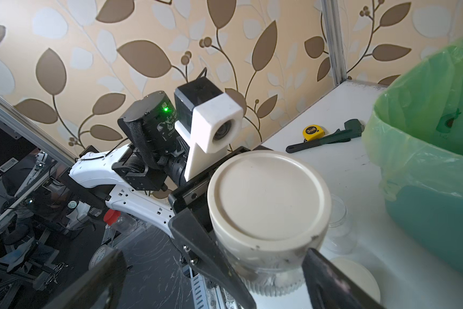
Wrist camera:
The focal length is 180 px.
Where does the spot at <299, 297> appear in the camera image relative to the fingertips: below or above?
below
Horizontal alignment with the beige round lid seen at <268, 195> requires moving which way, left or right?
right
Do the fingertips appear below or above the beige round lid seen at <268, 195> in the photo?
below
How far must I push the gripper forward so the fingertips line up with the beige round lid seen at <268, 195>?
approximately 0.039 meters
